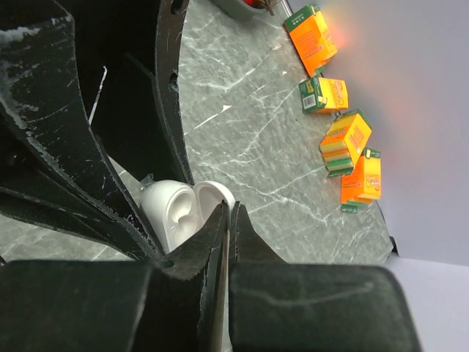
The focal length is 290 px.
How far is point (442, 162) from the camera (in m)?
0.66
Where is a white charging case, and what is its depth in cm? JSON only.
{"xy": [176, 209], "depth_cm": 13.8}
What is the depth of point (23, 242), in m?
0.37
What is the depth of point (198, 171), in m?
0.52
